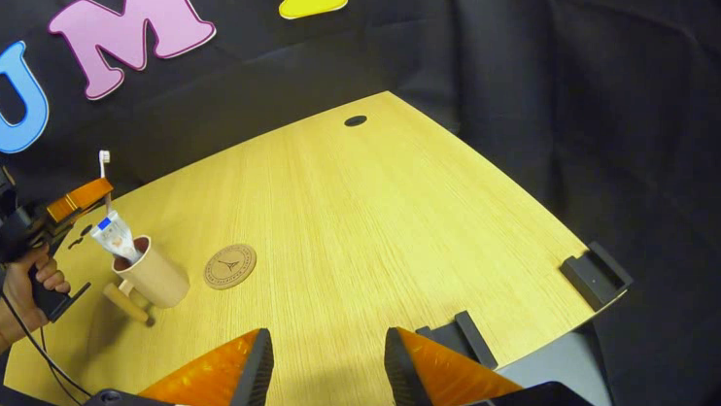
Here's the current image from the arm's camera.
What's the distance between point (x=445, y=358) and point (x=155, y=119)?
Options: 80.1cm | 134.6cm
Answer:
80.1cm
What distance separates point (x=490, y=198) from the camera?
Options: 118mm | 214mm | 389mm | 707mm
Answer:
389mm
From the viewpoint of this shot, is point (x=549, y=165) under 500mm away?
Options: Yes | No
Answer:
No
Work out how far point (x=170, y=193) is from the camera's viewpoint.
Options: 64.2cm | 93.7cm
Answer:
64.2cm
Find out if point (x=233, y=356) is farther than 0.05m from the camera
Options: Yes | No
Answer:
Yes
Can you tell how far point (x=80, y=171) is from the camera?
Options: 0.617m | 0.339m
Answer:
0.617m
